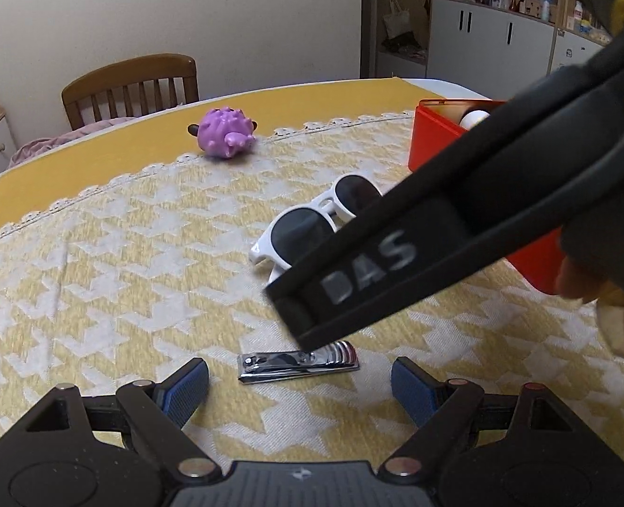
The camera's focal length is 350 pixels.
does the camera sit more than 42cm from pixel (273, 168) No
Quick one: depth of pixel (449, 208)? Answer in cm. Approximately 5.6cm
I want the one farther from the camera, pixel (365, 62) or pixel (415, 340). Pixel (365, 62)
